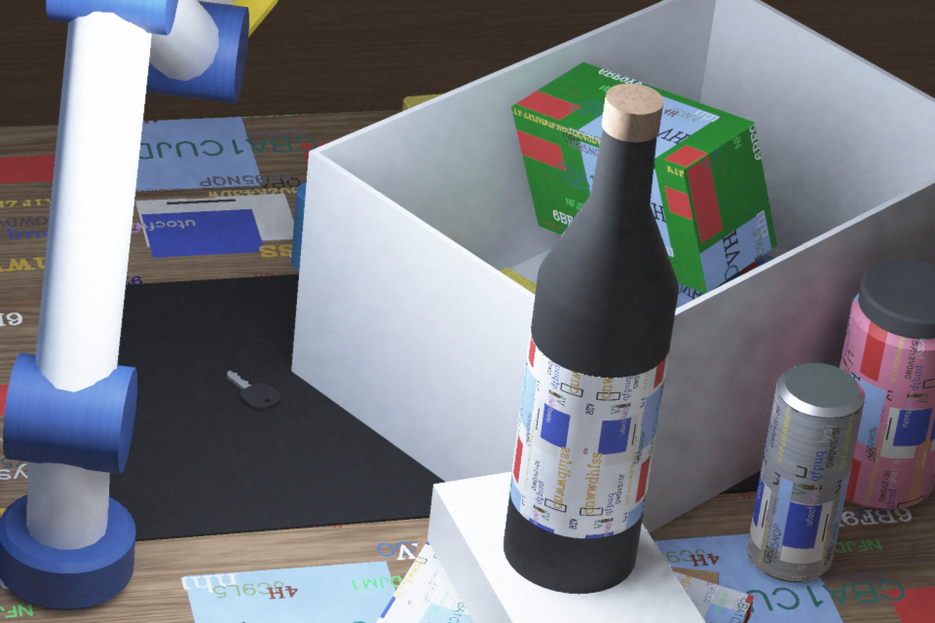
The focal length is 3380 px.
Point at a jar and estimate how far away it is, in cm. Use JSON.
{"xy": [893, 384], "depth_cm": 207.4}
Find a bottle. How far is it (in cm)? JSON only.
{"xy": [595, 370], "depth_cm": 179.3}
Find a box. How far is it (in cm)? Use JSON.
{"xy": [689, 178], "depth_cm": 210.8}
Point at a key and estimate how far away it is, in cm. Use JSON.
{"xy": [256, 393], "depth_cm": 216.9}
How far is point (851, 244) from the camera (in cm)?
210.3
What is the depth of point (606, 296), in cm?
177.2
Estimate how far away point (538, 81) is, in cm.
223.2
